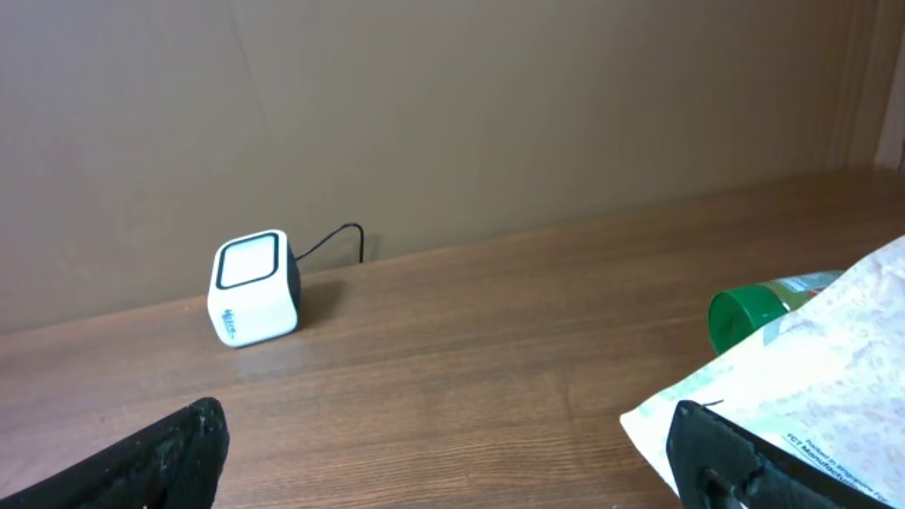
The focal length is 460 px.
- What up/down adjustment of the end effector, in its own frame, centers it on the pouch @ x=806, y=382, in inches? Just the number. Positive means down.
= 3.4
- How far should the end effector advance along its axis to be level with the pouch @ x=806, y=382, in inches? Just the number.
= 4.5
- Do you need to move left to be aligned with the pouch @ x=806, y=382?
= No.
